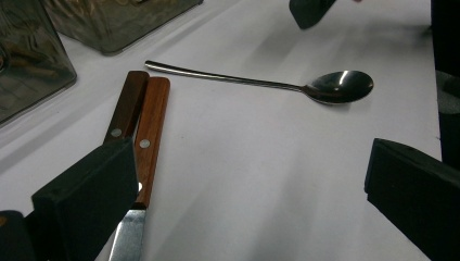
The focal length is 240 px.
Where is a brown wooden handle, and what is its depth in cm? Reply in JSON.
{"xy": [122, 126], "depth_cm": 14.6}
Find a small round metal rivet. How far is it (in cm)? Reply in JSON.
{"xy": [144, 144], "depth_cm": 14.1}
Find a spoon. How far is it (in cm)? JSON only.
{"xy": [341, 87], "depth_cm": 18.9}
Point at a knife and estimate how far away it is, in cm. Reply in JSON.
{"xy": [127, 247], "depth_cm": 11.1}
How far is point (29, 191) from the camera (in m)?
0.126
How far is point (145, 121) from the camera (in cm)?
15.1
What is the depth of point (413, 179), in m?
0.066
